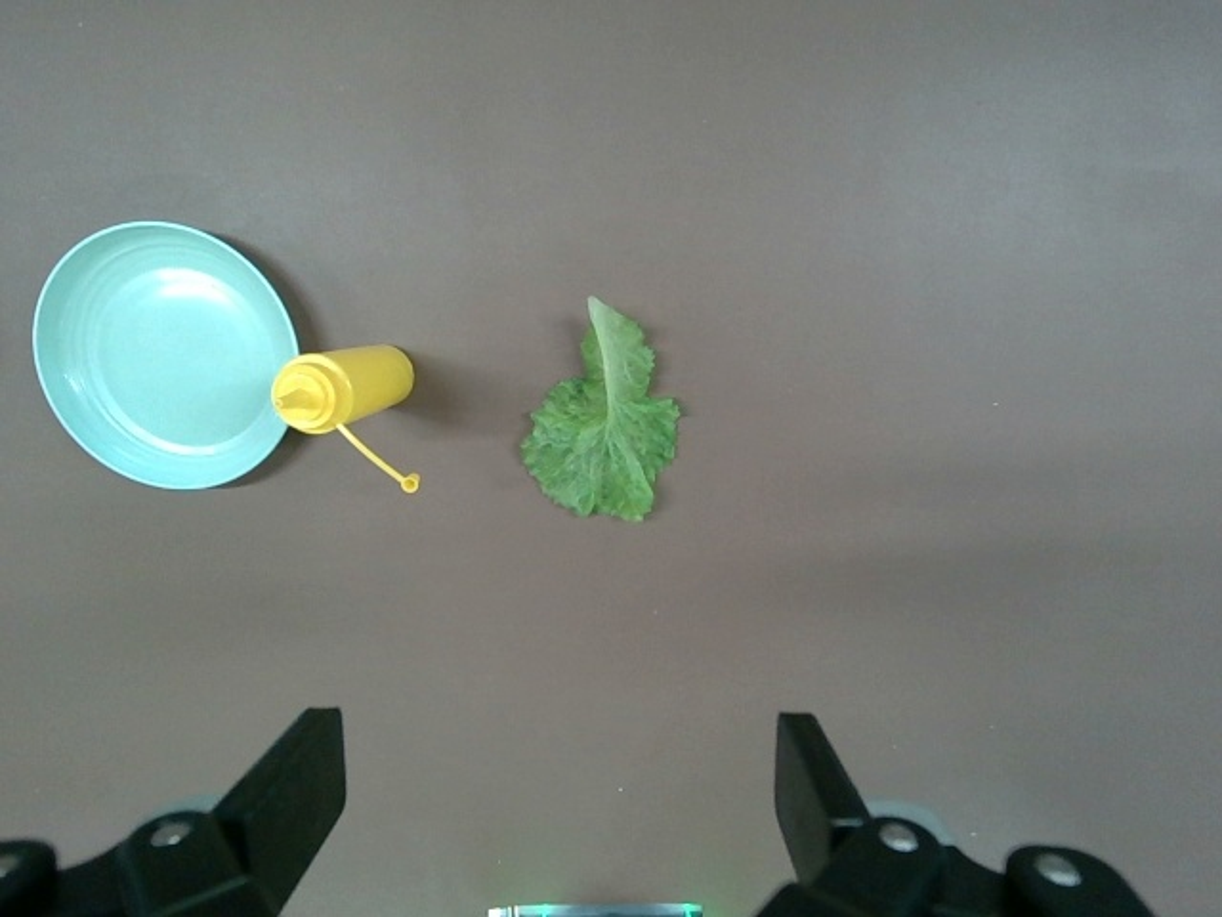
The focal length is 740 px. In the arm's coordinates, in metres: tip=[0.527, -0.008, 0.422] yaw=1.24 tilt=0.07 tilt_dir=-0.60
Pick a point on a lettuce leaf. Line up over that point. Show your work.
Lettuce leaf: at (596, 449)
Spot straight below the gripper: (606, 441)
Offset right in the image ≈ -0.007 m
Offset up in the image ≈ -0.007 m
Image right, in the arm's axes = (cos(yaw), sin(yaw)) = (cos(1.24), sin(1.24)) = (0.325, 0.946)
Image up, in the arm's axes = (-sin(yaw), cos(yaw)) = (-0.946, 0.325)
Move = offset right · image right + offset up · image up = -0.007 · (0.325, 0.946) + (-0.007) · (-0.946, 0.325) = (0.004, -0.009) m
New position = tip + move = (0.527, -0.008) + (0.004, -0.009) = (0.531, -0.017) m
Distance to move = √(0.004² + (-0.009)²) = 0.010 m
Lined up before moving (within 0.02 m)? 0.010 < 0.02, so yes
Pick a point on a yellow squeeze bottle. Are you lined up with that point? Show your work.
Yellow squeeze bottle: at (325, 392)
Spot straight below the gripper: (606, 441)
Offset right in the image ≈ -0.159 m
Offset up in the image ≈ 0.051 m
Image right, in the arm's axes = (cos(yaw), sin(yaw)) = (cos(1.24), sin(1.24)) = (0.325, 0.946)
Image up, in the arm's axes = (-sin(yaw), cos(yaw)) = (-0.946, 0.325)
Move = offset right · image right + offset up · image up = -0.159 · (0.325, 0.946) + 0.051 · (-0.946, 0.325) = (-0.100, -0.134) m
New position = tip + move = (0.527, -0.008) + (-0.100, -0.134) = (0.427, -0.142) m
Distance to move = √((-0.100)² + (-0.134)²) = 0.167 m
Lined up (within 0.02 m)? 0.167 ≥ 0.02, so no
